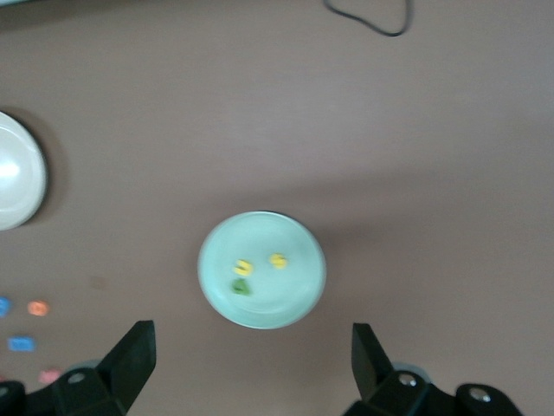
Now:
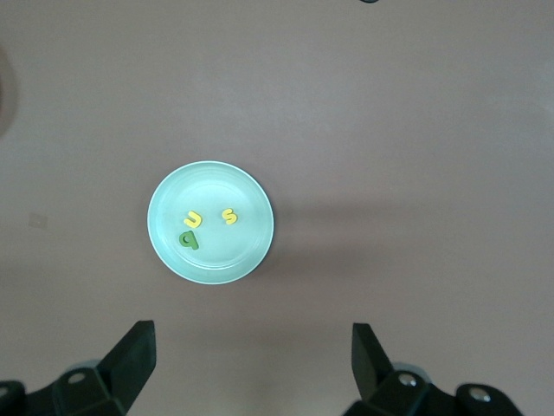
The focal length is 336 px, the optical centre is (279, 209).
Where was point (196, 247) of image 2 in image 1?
[248, 293]
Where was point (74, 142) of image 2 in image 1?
[122, 206]
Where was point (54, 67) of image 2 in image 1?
[98, 139]
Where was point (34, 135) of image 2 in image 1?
[86, 204]
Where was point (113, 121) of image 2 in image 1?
[157, 183]
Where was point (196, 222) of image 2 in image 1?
[245, 269]
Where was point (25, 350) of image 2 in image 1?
hidden
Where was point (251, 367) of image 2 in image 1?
[314, 403]
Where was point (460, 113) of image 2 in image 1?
[501, 133]
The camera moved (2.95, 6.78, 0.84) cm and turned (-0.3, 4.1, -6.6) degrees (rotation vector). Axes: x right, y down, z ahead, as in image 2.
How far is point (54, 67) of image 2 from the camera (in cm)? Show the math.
In image 1: (98, 139)
Lens distortion: small
Corrected for the turn = (98, 139) rotated by (0.3, -4.1, 6.6) degrees = (75, 112)
Parallax in y = 112 - 67 = 45 px
Pixels from centre = 112 - 209 = -97 px
Depth = (focal length × move down - pixels from centre × move ahead) / parallax = (336 × 6.78 - (-97) × 0.84) / 45 = (2278.08 - (-81.48)) / 45 = 2359.56 / 45 = 52.4 cm
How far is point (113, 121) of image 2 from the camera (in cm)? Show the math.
In image 1: (157, 183)
Lens distortion: small
Corrected for the turn = (157, 183) rotated by (0.3, -4.1, 6.6) degrees = (133, 165)
Parallax in y = 165 - 121 = 44 px
Pixels from centre = 165 - 209 = -44 px
Depth = (focal length × move down - pixels from centre × move ahead) / parallax = (336 × 6.78 - (-44) × 0.84) / 44 = (2278.08 - (-36.96)) / 44 = 2315.04 / 44 = 52.6 cm
